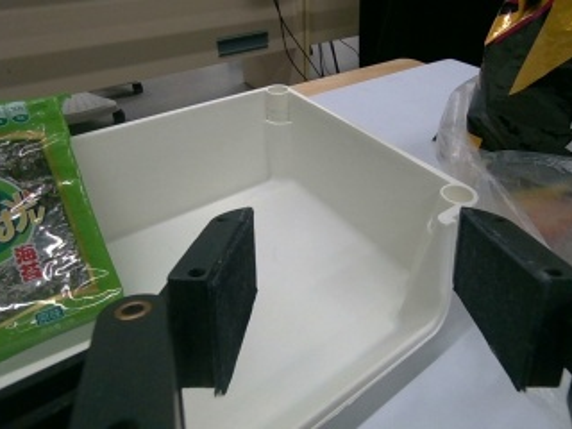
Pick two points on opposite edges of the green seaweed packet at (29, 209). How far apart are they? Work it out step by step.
Physical size ≈ 13.0 cm
Edges: (29, 100), (29, 345)
Size in pixels = 345 - 100 = 245 px
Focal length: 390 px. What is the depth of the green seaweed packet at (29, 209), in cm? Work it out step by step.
Distance = focal length × physical size / size in pixels = 390 × 13.0 / 245 = 20.7 cm
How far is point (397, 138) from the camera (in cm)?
40.7
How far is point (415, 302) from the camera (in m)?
0.22
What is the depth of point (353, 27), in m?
1.69
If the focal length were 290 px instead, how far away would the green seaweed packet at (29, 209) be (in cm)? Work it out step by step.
Distance = focal length × physical size / size in pixels = 290 × 13.0 / 245 = 15.4 cm
